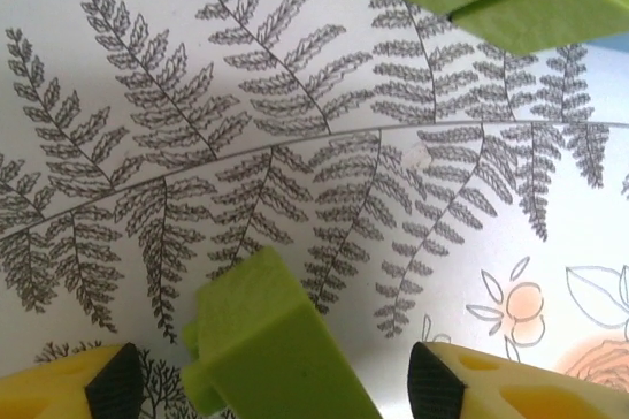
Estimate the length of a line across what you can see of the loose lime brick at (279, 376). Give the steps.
True span ≈ 1.9 cm
Edge pixels: (229, 408), (334, 342)
Apparent span = √((334 - 229)² + (408 - 342)²) = 124 px
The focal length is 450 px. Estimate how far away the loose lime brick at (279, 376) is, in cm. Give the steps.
Depth = focal length · true span / apparent span = 450 · 1.9 / 124 = 6.9 cm
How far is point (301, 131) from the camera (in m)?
0.095
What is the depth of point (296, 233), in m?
0.098
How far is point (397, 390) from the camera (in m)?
0.109
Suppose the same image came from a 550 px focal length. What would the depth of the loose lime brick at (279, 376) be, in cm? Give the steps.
Depth = focal length · true span / apparent span = 550 · 1.9 / 124 = 8.4 cm
